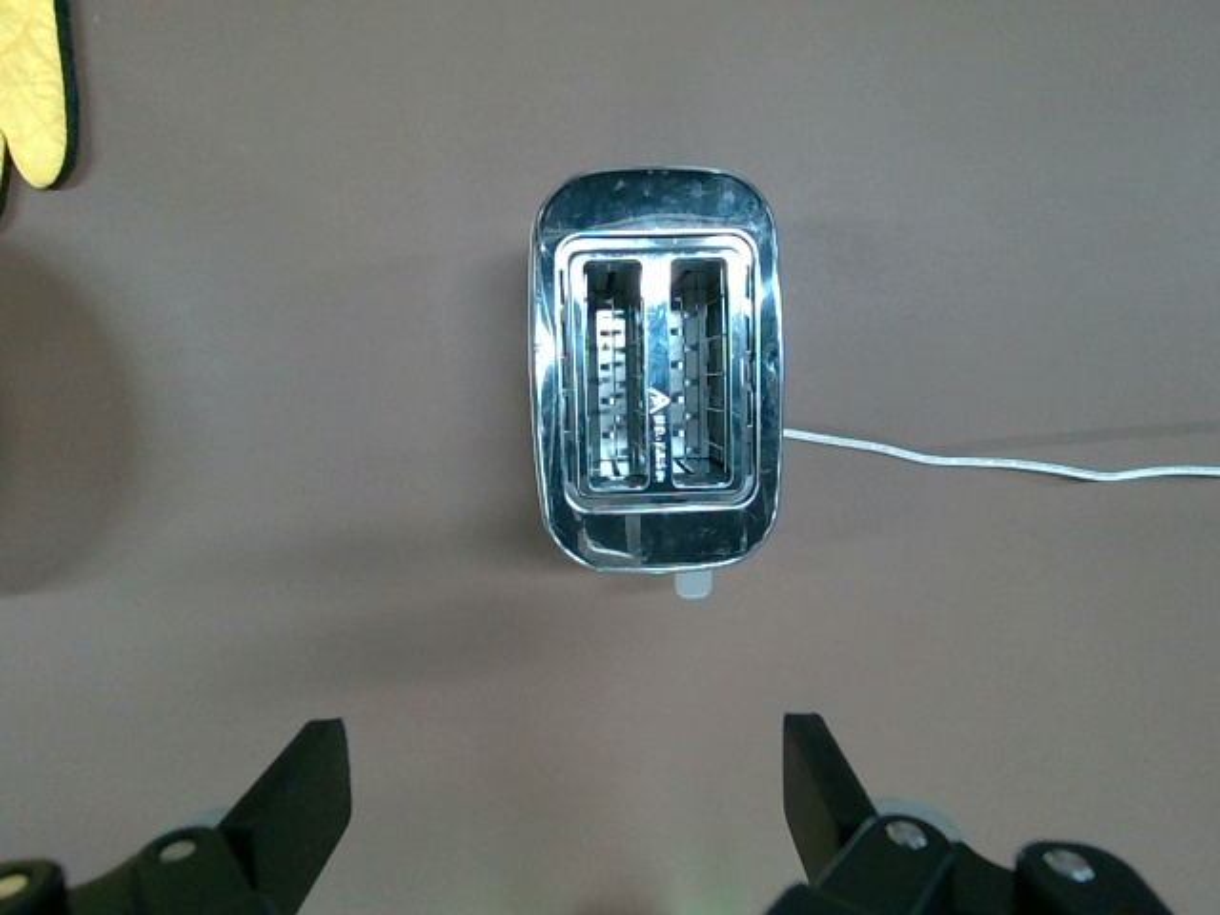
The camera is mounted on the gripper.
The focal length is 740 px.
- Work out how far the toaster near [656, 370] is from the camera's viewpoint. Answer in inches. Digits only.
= 17.8
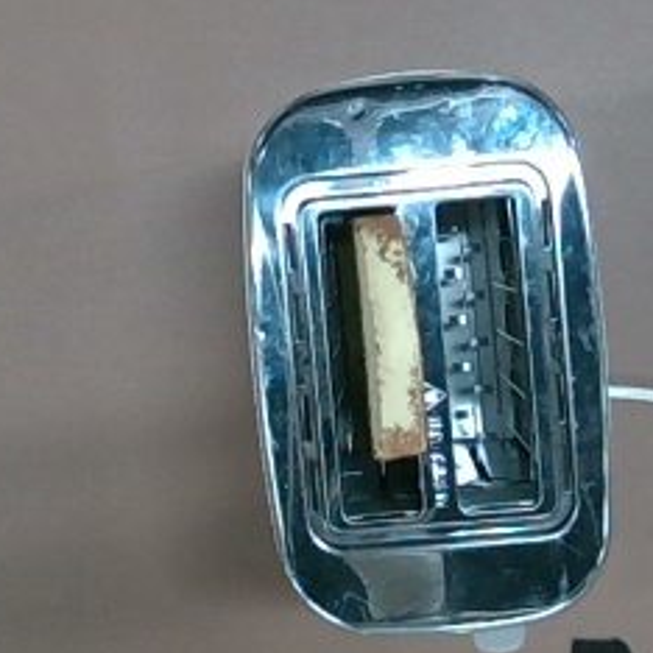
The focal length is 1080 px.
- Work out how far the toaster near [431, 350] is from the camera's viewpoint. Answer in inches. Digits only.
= 18.9
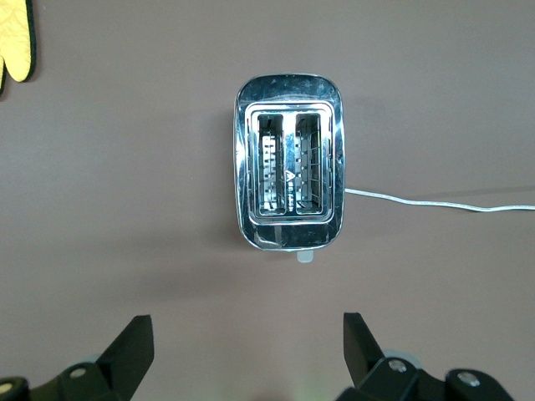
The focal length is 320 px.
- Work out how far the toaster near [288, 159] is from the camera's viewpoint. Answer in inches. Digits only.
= 17.9
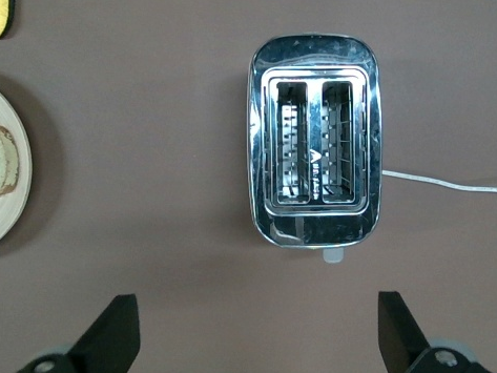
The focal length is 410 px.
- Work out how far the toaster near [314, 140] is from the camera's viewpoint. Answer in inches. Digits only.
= 18.4
